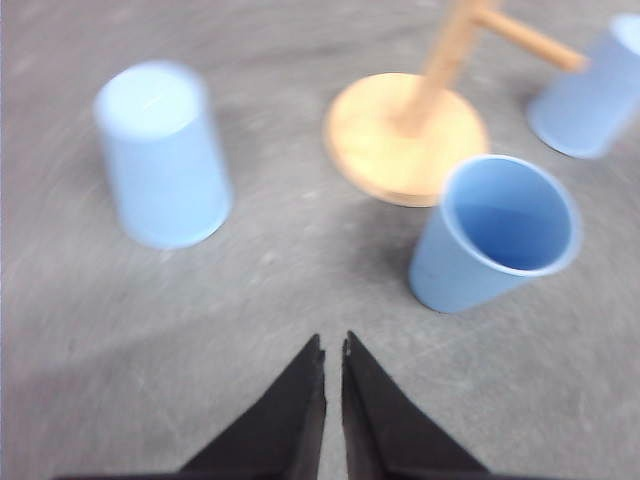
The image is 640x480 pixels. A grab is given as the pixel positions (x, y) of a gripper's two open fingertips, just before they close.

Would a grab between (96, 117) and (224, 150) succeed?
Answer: Yes

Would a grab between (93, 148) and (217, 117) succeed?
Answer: Yes

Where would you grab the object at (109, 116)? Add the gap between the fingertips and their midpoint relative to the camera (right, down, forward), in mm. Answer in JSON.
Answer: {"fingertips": [[90, 155], [228, 129]], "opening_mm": 86, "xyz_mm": [-111, -64, 297]}

